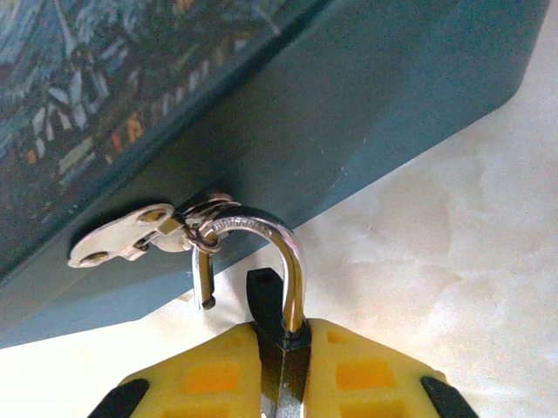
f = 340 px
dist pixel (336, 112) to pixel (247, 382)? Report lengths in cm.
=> about 5.1 centimeters
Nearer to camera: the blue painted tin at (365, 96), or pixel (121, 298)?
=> the blue painted tin at (365, 96)
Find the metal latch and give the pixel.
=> (118, 241)
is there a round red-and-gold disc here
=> no
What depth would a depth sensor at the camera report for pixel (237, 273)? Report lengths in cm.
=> about 12.4 centimeters
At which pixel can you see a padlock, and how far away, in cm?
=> (263, 296), 8.9 centimeters
